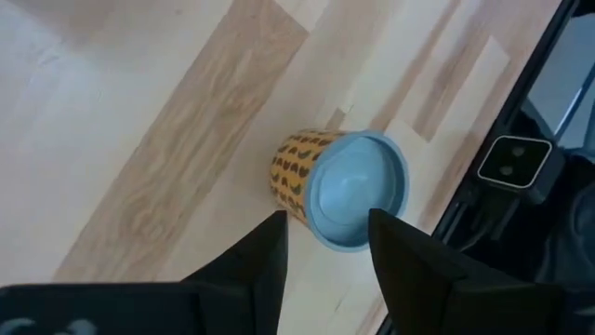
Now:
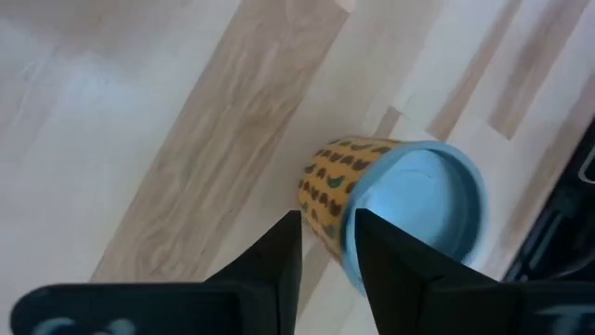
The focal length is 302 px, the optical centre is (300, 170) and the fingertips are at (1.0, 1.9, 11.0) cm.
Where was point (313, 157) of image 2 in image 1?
[285, 141]
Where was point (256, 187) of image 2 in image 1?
[229, 163]
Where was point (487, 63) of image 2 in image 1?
[414, 80]
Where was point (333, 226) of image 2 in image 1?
[300, 188]
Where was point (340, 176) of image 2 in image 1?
[307, 152]
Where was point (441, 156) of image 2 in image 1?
[378, 143]
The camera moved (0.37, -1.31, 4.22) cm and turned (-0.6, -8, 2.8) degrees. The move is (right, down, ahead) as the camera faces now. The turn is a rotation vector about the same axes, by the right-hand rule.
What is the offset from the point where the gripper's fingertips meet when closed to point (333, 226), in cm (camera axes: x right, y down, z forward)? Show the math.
Same point in image 1: (300, 188)
Lens distortion: small
With the camera's turn undone = (300, 188) rotated by (0.6, 8, -2.8) degrees = (343, 184)
Disparity in y = 184 - 226 = -42 px
Pixels from centre = 184 - 170 = 14 px
Depth = (focal length * move down - pixels from centre * move ahead) / disparity = (302 * (-1.31) - 14 * 4.22) / (-42) = (-395.62 - 59.08) / (-42) = -454.7 / (-42) = 10.8 cm
Right of the camera = (x - centre x) * depth / focal length = (333 - 300) * 10.8 / 302 = 1.2 cm
Down from the camera = (y - centre y) * depth / focal length = (226 - 170) * 10.8 / 302 = 2.0 cm
From the fingertips = (right, down, depth) - fingertips = (1.2, 2.0, 10.8) - (1.0, 1.9, 11.0) = (0.2, 0.1, -0.2) cm
Between the fingers? yes
